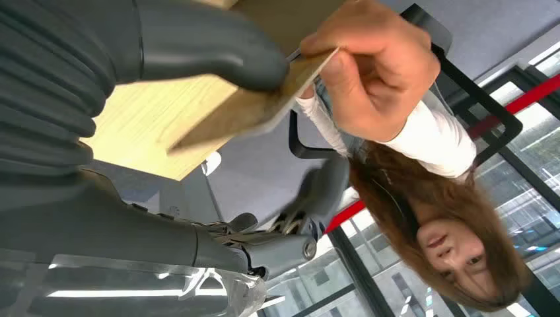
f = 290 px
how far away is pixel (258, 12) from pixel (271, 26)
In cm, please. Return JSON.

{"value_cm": 6.7}

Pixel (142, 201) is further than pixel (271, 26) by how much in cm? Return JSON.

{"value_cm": 172.0}

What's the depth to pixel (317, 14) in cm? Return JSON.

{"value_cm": 26.4}

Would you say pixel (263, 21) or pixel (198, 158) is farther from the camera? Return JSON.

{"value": "pixel (198, 158)"}

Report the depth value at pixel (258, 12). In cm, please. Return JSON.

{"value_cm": 36.0}

